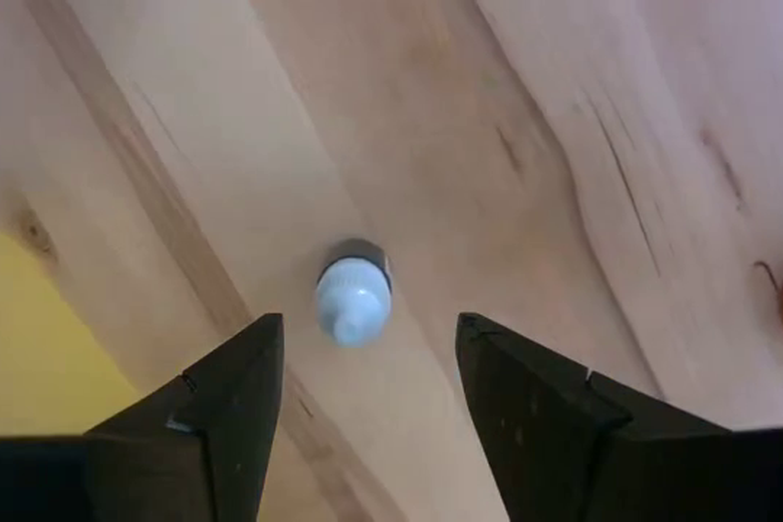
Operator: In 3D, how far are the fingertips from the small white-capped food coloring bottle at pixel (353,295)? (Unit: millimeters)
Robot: 18 mm
